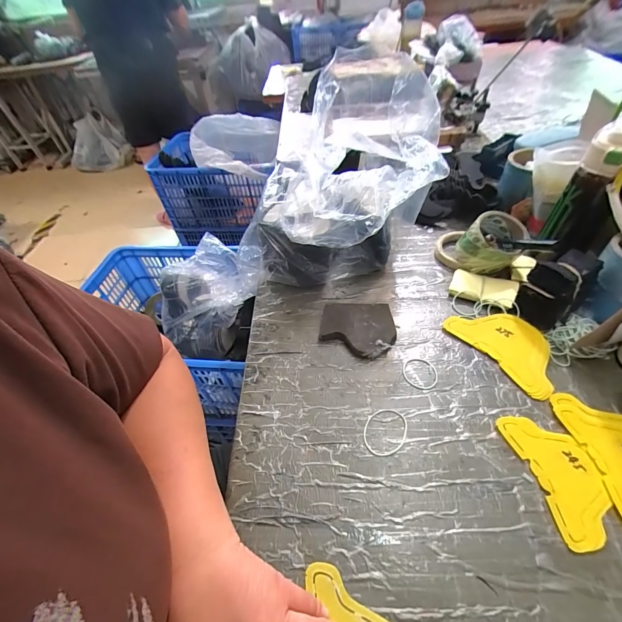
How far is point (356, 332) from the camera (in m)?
0.467
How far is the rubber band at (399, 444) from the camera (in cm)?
38.4
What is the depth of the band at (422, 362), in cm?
43.4
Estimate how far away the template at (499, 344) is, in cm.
45.4
